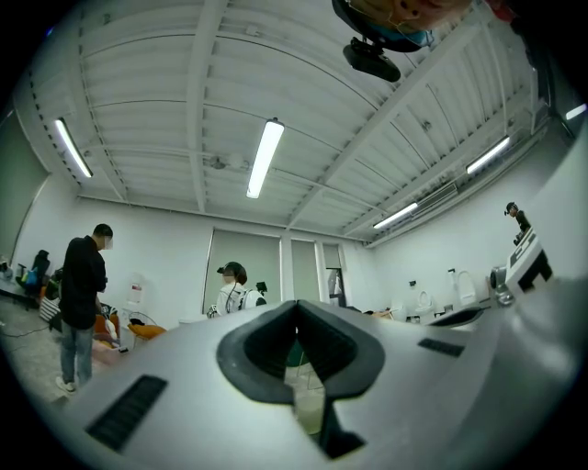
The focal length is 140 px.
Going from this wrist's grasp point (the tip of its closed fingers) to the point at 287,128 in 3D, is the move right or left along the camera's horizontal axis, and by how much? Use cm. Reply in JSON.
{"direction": "left", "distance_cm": 9.8}

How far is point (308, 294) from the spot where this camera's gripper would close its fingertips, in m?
3.182

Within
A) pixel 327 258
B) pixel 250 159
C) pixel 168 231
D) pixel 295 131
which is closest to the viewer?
pixel 295 131

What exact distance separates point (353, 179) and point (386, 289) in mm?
3558

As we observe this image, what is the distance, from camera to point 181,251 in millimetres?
2166

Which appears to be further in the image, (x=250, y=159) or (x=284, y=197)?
(x=284, y=197)

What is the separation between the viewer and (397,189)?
2350 mm

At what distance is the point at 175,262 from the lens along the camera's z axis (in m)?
2.025

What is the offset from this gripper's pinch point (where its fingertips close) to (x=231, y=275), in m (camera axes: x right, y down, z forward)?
(-0.687, 0.395, 1.260)

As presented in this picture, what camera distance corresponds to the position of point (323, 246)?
379.4 centimetres

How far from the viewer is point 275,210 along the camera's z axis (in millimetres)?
2886

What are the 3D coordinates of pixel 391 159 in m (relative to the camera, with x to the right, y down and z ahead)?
(1.497, -1.158, 1.737)

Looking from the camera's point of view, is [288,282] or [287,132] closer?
[287,132]

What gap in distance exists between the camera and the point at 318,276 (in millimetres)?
3275

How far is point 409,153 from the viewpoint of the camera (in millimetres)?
1595

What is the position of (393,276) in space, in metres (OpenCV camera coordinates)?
(2.950, 1.285, 3.544)

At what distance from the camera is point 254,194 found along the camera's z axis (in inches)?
75.12

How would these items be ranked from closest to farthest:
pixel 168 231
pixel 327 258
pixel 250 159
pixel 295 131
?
1. pixel 295 131
2. pixel 250 159
3. pixel 168 231
4. pixel 327 258

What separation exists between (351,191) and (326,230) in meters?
1.345

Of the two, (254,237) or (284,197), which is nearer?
(284,197)

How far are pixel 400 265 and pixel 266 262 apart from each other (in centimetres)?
371.6

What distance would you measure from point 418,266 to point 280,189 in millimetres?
3966

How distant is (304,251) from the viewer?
3.418 metres

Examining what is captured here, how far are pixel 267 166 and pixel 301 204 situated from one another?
125.0 cm

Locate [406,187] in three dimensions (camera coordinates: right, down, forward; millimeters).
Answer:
(2200, -914, 2231)

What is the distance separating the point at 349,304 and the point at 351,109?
12.965 feet

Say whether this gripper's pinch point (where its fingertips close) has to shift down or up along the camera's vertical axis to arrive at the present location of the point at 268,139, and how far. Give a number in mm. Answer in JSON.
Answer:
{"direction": "up", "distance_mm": 986}
